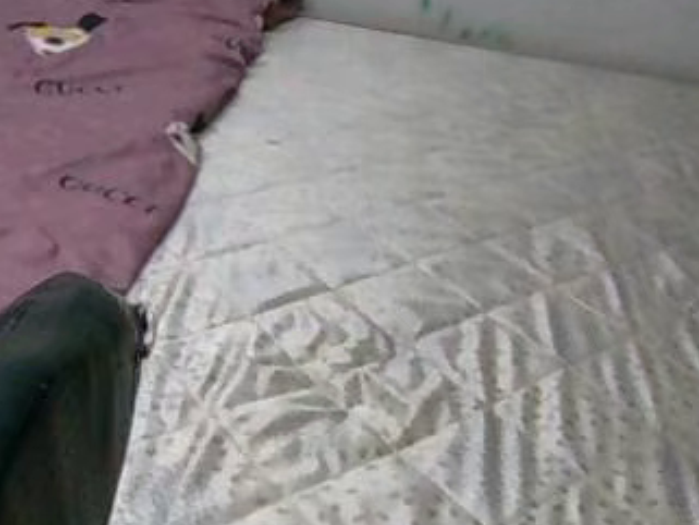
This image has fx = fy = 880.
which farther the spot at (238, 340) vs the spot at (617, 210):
the spot at (617, 210)
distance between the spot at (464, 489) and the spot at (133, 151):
51.4 centimetres
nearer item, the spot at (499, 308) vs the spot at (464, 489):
the spot at (464, 489)
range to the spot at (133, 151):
92.7 centimetres
